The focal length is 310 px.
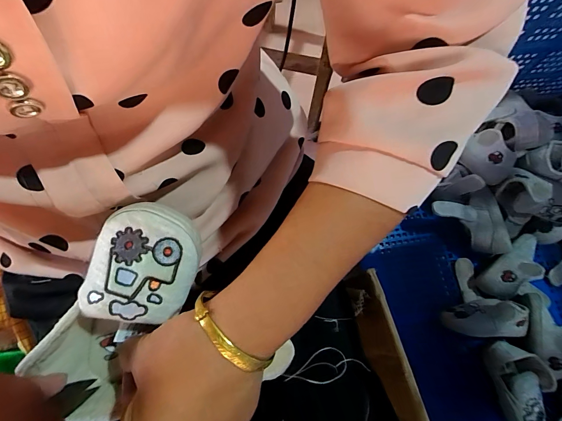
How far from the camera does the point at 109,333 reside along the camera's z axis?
0.745 feet

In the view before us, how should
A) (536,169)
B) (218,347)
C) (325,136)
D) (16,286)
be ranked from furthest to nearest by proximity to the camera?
(536,169) → (16,286) → (325,136) → (218,347)

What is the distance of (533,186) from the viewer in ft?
1.977

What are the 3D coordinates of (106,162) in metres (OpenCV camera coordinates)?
(-0.107, -0.029, 0.187)

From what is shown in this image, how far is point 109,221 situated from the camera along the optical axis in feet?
0.639

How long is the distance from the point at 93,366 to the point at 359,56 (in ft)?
0.933

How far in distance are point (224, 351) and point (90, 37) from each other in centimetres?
15.2

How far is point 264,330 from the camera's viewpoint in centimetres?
15.0

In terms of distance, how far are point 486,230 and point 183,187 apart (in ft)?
1.982

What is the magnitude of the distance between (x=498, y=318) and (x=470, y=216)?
0.632 ft

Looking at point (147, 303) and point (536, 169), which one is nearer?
point (147, 303)

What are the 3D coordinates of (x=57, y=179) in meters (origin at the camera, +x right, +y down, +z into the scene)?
(-0.132, -0.018, 0.180)

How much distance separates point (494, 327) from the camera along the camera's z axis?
569 millimetres

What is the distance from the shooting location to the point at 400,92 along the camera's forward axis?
0.515 feet

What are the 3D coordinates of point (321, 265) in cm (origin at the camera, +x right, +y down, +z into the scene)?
(2.0, 2.8, 15.5)

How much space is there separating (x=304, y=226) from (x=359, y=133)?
0.055 metres

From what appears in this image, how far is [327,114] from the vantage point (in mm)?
186

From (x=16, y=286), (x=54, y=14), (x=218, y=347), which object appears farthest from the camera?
(x=16, y=286)

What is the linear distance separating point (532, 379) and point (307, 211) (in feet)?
2.168

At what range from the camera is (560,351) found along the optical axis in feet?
1.880

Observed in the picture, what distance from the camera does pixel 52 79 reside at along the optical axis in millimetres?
126

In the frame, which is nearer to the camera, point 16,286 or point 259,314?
point 259,314

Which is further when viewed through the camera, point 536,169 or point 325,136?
point 536,169
